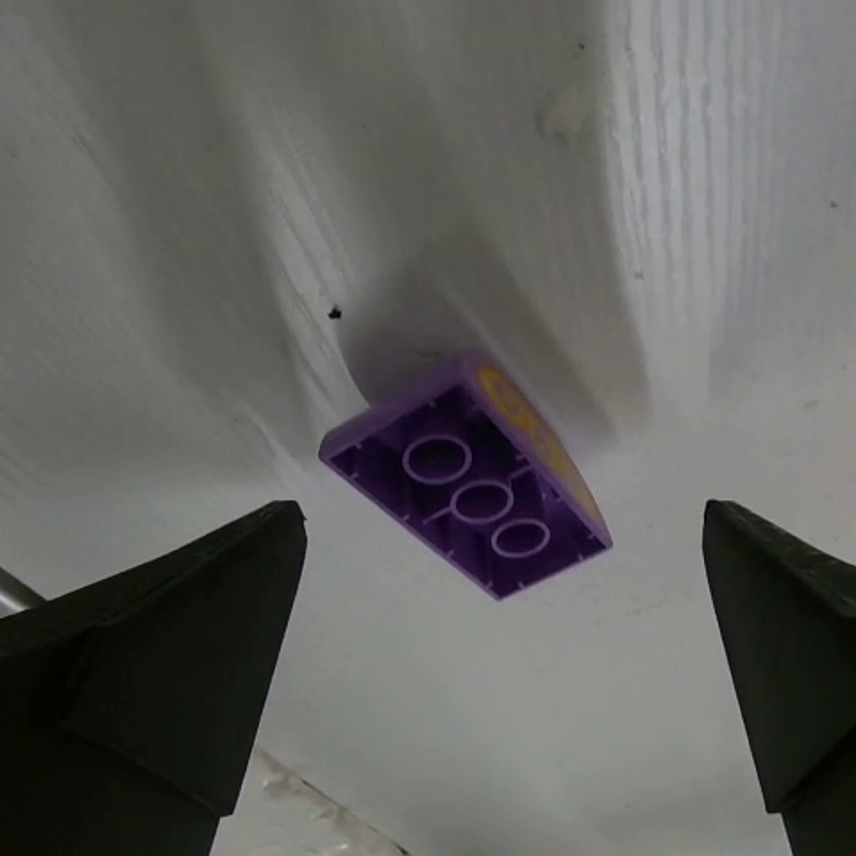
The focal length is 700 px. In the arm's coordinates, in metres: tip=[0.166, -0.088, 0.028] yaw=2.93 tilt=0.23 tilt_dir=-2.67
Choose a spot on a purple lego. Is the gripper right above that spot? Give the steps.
Purple lego: pixel (458, 456)
Spot straight below the gripper: (497, 515)
Offset right in the image ≈ -0.007 m
Offset up in the image ≈ 0.019 m
Image right, in the arm's axes = (cos(yaw), sin(yaw)) = (cos(2.93), sin(2.93)) = (-0.978, 0.210)
Image up, in the arm's axes = (-sin(yaw), cos(yaw)) = (-0.210, -0.978)
Move = offset right × image right + offset up × image up = -0.007 × (-0.978, 0.210) + 0.019 × (-0.210, -0.978) = (0.003, -0.020) m
Target = tip + move = (0.166, -0.088) + (0.003, -0.020) = (0.169, -0.108) m
Distance to move = √(0.003² + (-0.020)²) = 0.02022 m
Lined up (within 0.02 m)? 0.02022 ≥ 0.02, so no
